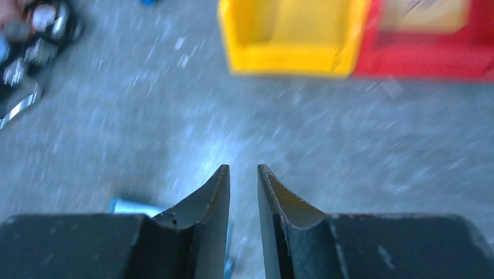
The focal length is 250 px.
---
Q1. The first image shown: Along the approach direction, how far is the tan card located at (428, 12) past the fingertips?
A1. ~172 millimetres.

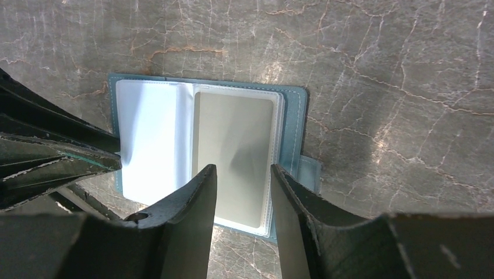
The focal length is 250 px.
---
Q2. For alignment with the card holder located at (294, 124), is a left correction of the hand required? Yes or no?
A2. No.

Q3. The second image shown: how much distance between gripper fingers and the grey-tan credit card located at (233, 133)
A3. ~29 millimetres.

